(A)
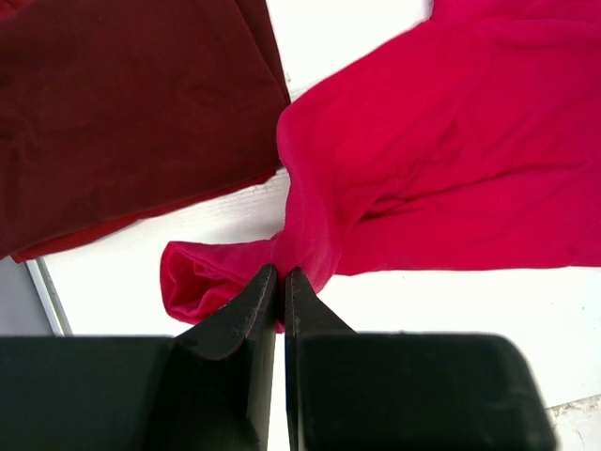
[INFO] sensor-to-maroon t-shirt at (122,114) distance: 31.1 cm.
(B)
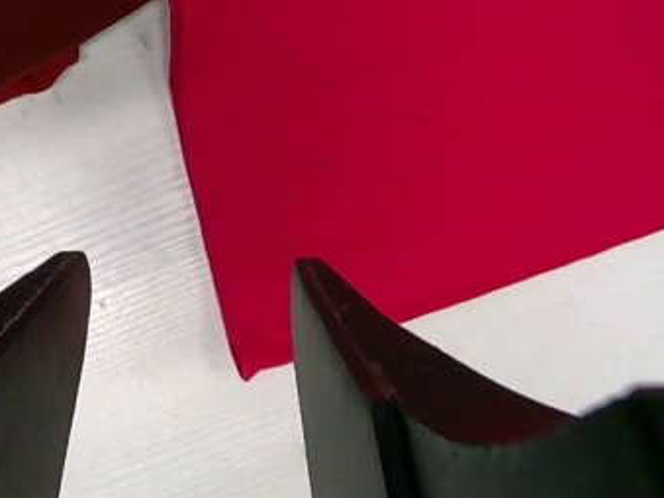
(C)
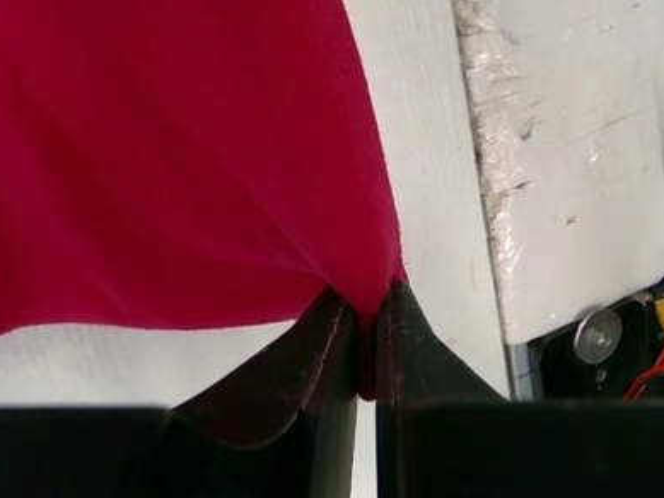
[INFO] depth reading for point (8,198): 18.6 cm.
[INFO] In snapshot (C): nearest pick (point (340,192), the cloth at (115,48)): Point (340,192).
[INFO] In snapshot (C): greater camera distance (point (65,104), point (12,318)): Point (12,318).
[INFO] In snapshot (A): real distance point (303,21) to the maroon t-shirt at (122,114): 18.5 cm.
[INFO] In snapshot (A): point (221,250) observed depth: 18.7 cm.
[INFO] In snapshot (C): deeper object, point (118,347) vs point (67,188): Point (118,347).
